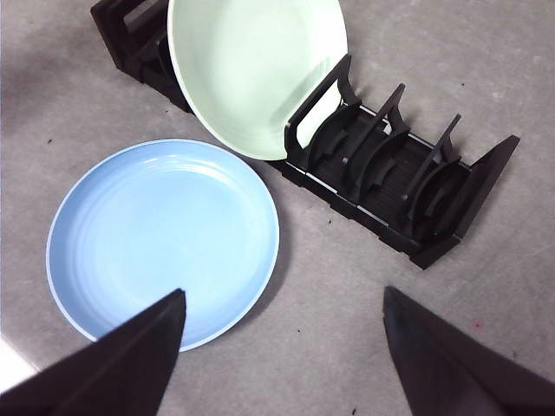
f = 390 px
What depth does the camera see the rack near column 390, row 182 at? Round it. 39 cm
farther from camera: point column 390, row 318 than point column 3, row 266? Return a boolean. false
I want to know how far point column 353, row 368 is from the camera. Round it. 33 cm
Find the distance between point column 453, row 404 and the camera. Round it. 8 cm
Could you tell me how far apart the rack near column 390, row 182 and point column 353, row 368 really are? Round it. 18 cm
